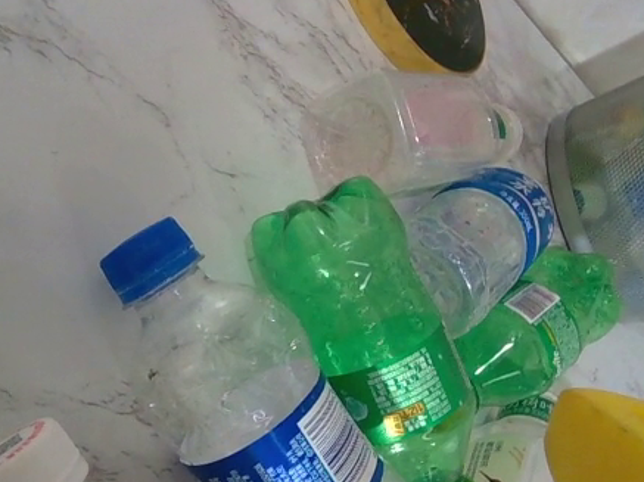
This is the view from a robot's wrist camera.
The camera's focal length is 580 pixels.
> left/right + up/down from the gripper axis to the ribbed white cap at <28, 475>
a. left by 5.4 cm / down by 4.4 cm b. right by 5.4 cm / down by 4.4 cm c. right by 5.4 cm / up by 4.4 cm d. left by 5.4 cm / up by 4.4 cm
a
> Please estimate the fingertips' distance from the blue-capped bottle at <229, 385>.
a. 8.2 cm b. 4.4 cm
a
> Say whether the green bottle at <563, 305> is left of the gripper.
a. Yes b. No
b
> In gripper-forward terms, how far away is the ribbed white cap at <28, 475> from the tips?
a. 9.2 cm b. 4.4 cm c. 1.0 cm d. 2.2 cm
d
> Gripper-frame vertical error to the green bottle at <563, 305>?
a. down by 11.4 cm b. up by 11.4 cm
a
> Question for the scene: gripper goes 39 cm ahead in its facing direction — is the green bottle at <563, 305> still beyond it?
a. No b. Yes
a
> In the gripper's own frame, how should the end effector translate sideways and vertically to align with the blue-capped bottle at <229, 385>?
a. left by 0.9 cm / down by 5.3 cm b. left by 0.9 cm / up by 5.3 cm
a
